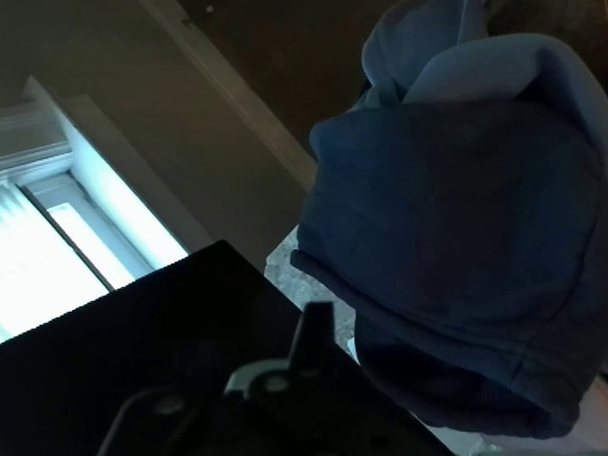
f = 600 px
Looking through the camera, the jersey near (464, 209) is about 338 millimetres away.
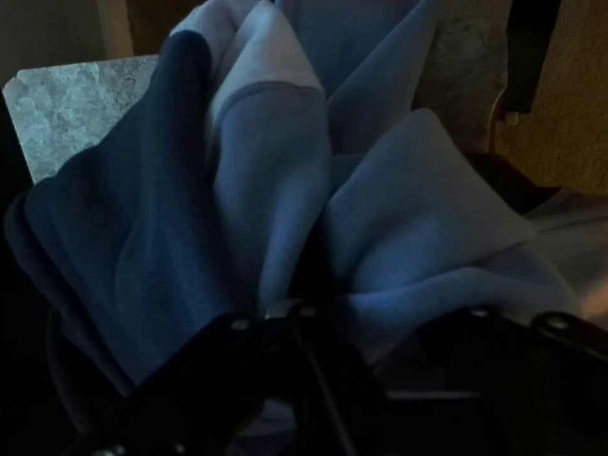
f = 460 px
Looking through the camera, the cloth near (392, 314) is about 125 millimetres away.
